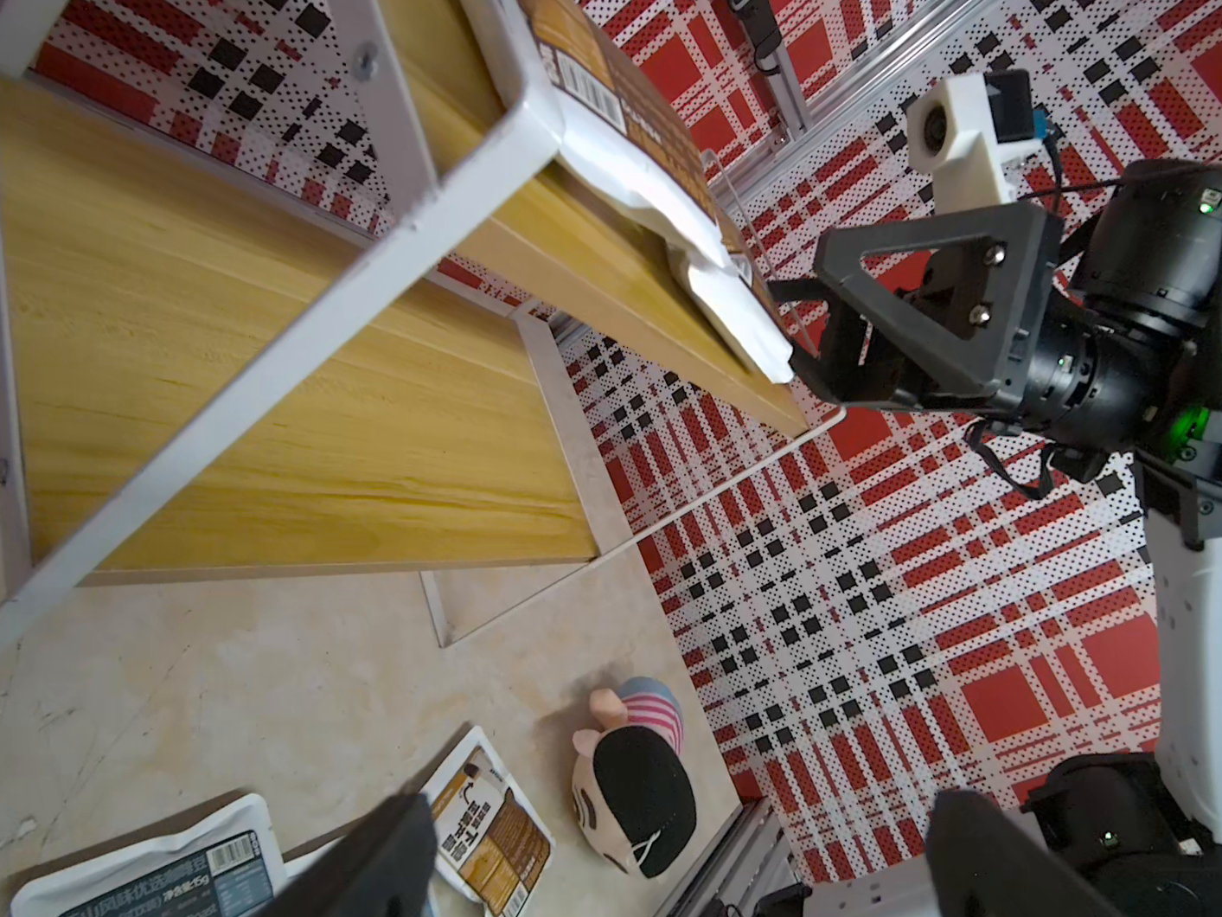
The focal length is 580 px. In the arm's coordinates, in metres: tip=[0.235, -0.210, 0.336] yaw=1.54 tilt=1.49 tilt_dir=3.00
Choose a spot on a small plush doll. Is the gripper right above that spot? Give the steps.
Small plush doll: pixel (633, 795)
Spot straight below the gripper: below the image
Error right in the image ≈ 0.269 m
Error up in the image ≈ 0.209 m
Image right, in the arm's axes = (cos(yaw), sin(yaw)) = (cos(1.54), sin(1.54)) = (0.031, 1.000)
Image up, in the arm's axes = (-sin(yaw), cos(yaw)) = (-1.000, 0.031)
Move = error right × image right + error up × image up = 0.269 × (0.031, 1.000) + 0.209 × (-1.000, 0.031) = (-0.201, 0.275) m
New position = tip + move = (0.235, -0.210) + (-0.201, 0.275) = (0.034, 0.065) m
Distance to move = √((-0.201)² + 0.275²) = 0.341 m
Lined up (within 0.02 m)? 0.341 ≥ 0.02, so no
